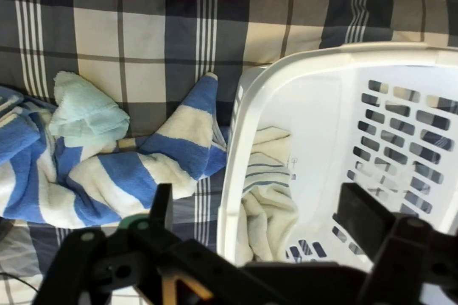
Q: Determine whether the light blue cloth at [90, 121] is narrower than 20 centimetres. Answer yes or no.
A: yes
